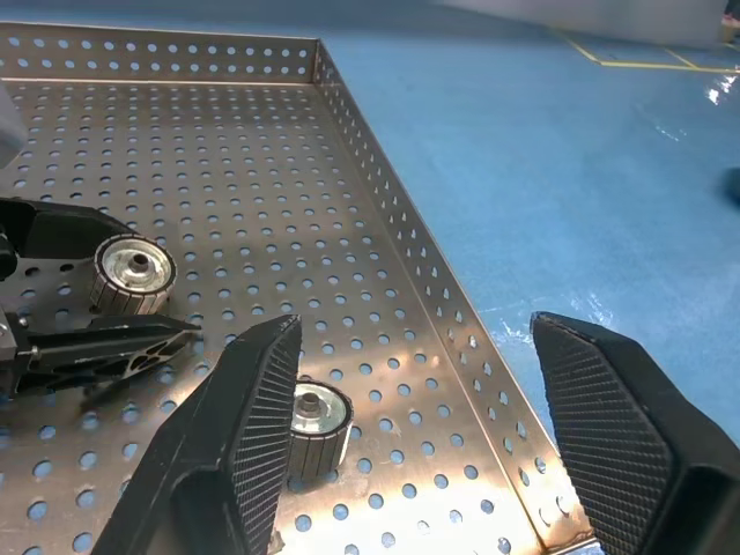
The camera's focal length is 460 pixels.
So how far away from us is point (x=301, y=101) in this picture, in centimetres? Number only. 43.2
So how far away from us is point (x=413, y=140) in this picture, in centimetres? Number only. 41.4
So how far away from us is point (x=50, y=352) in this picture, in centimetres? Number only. 16.8
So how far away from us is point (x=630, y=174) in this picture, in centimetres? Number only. 44.6
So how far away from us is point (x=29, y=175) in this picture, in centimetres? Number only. 29.4
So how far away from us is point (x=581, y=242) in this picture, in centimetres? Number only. 35.0
